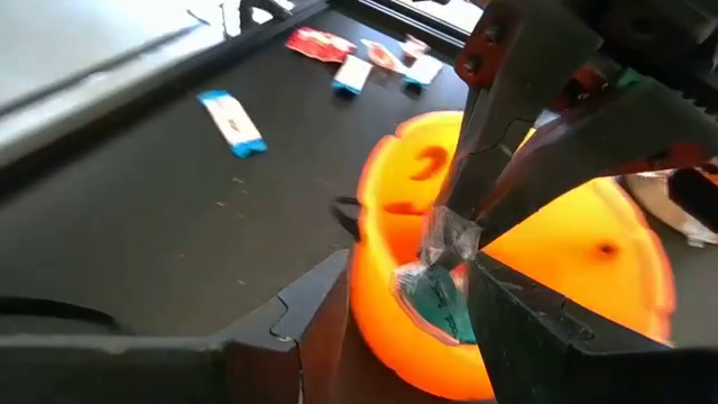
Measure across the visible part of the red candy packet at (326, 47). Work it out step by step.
Physical span ≈ 8.6 cm
Edge pixels: (291, 36), (347, 54)
Span in pixels = √((347 − 291)² + (54 − 36)²) = 59 px
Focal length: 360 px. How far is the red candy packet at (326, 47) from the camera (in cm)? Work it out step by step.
Distance = focal length × physical span ÷ span in pixels = 360 × 8.6 ÷ 59 = 52.5 cm
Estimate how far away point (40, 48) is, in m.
1.653
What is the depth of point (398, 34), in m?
0.596
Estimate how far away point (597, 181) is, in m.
0.247
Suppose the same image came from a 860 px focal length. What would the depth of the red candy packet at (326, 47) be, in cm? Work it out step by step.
Distance = focal length × physical span ÷ span in pixels = 860 × 8.6 ÷ 59 = 125.4 cm
